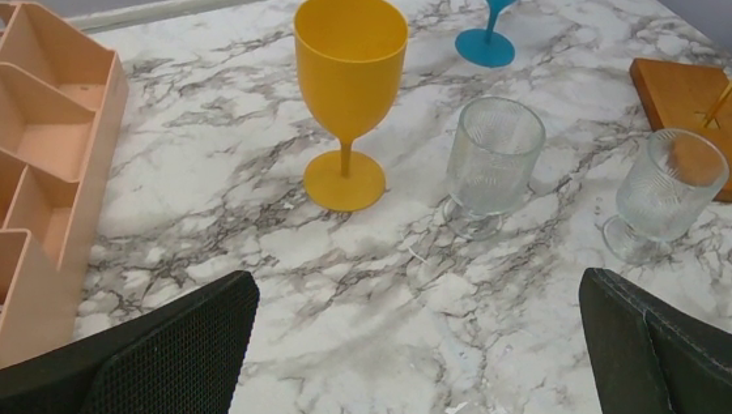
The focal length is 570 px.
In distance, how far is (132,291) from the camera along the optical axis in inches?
17.72

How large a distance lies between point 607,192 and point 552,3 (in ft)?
1.14

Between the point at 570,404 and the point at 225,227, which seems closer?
the point at 570,404

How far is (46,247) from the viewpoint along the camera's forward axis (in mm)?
455

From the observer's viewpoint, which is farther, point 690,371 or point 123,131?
point 123,131

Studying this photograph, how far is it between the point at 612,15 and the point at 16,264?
74.2cm

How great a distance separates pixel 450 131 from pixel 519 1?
0.964 feet

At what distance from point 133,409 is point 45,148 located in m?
0.47

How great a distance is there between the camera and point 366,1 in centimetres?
43.1

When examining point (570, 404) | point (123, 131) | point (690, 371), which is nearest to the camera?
point (690, 371)

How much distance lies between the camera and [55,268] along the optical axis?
0.40m

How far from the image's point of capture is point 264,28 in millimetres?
671

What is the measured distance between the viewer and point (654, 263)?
490 millimetres

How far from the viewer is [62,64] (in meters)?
0.56

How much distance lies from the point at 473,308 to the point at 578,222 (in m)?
0.15

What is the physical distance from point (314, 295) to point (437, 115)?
248 mm

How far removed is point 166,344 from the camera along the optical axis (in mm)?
106

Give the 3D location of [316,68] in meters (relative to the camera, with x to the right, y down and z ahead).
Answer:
(-0.032, -0.094, 0.392)

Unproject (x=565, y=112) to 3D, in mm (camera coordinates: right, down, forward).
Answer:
(225, -106, 615)

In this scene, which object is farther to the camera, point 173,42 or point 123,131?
point 173,42

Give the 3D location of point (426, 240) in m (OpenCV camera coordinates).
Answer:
(0.055, 0.030, 0.494)

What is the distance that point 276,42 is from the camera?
656 mm

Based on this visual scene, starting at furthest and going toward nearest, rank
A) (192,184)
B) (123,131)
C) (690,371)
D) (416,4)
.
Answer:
(416,4) > (123,131) > (192,184) > (690,371)
